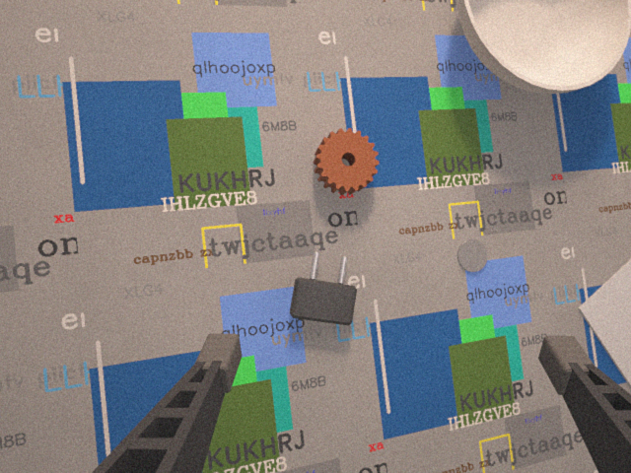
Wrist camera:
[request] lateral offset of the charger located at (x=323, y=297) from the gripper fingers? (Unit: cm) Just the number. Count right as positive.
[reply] -3.1
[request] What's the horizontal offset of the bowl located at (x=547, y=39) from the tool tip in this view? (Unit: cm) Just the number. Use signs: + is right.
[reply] 14.3
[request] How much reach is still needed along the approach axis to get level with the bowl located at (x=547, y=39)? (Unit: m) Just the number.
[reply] 0.265
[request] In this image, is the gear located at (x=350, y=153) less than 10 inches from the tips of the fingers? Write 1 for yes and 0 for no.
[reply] 1
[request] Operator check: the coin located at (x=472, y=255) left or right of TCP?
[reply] right
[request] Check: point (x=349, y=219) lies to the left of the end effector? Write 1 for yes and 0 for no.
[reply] 1
